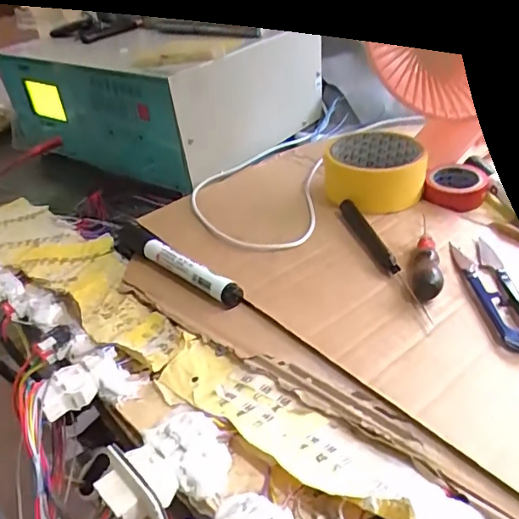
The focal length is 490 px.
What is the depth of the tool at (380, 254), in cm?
37.0
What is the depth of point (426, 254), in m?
0.34
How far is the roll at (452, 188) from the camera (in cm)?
42.4
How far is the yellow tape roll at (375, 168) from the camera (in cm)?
44.4
